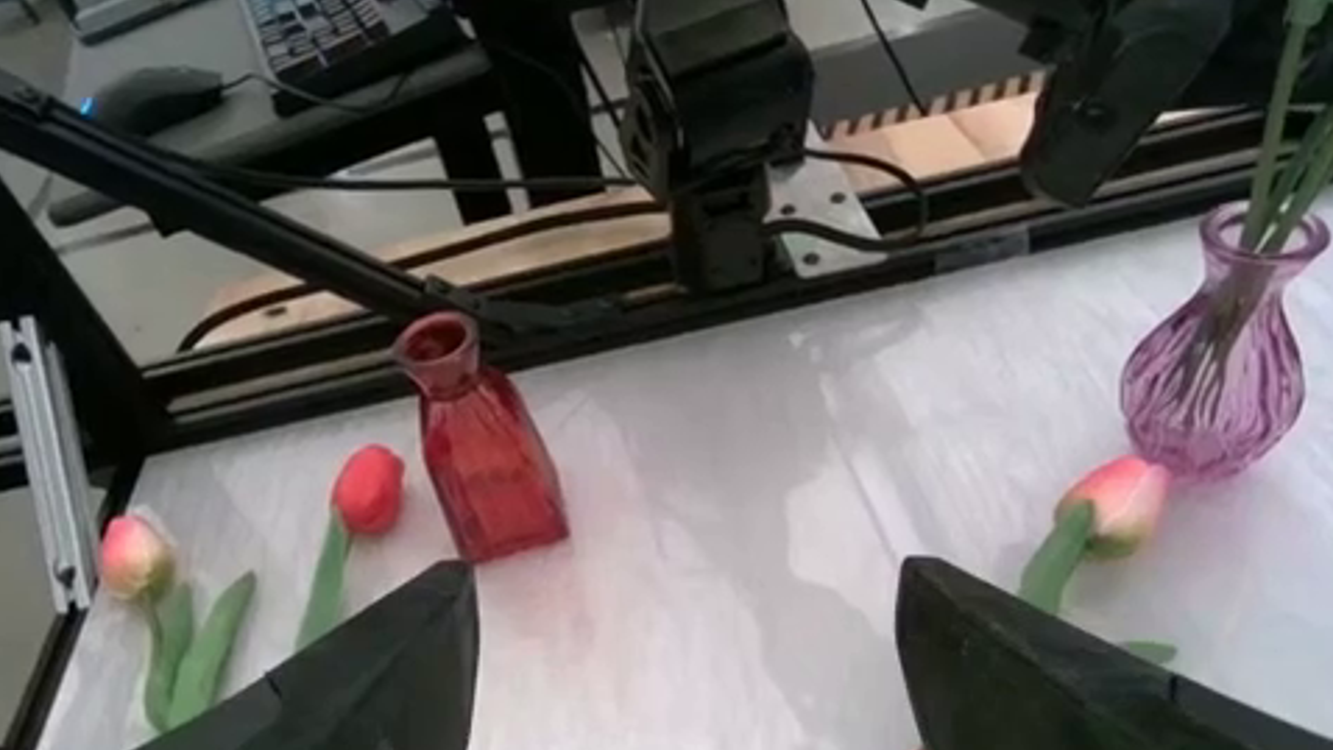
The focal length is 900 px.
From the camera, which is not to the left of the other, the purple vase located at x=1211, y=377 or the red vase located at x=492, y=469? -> the purple vase
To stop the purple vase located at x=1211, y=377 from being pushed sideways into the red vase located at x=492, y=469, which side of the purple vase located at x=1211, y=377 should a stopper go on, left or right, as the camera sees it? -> left
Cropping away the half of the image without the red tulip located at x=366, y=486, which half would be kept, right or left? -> left
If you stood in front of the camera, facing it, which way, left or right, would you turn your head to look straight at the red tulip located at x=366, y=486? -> right
